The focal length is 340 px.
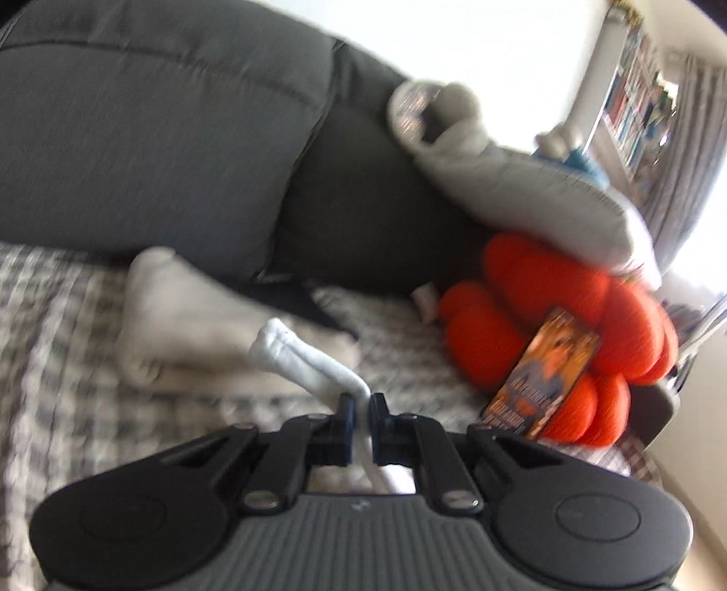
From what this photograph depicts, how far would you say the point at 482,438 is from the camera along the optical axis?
0.09 metres

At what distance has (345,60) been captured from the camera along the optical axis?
1.485 feet

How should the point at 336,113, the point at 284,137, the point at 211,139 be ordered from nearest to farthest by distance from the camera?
the point at 211,139
the point at 284,137
the point at 336,113

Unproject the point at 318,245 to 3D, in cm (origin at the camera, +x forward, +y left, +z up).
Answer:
(48.2, 6.0, 10.9)

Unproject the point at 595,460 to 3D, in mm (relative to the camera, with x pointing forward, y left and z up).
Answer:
(380, -346, -205)

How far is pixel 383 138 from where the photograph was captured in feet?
1.61

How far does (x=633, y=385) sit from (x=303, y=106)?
2.407 feet

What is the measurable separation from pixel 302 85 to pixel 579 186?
0.39 meters

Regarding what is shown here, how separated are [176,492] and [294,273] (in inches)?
17.78

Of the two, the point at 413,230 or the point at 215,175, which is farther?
the point at 413,230

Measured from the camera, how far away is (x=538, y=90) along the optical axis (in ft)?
2.75

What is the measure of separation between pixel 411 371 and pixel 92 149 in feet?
1.44

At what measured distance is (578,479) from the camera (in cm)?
5.8

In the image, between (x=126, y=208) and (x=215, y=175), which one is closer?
(x=126, y=208)

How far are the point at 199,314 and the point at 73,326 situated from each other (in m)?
0.12

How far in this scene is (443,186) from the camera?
19.96 inches

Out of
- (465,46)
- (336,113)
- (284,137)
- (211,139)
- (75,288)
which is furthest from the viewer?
(465,46)

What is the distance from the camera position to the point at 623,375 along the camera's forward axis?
13.44 inches

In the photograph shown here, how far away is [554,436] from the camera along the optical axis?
345mm

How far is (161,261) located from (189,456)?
26.7 centimetres

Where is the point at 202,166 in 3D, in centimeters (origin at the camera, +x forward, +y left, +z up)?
(32.8, 17.9, 17.6)

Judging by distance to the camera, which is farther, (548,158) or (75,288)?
(548,158)

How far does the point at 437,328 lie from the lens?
20.85 inches
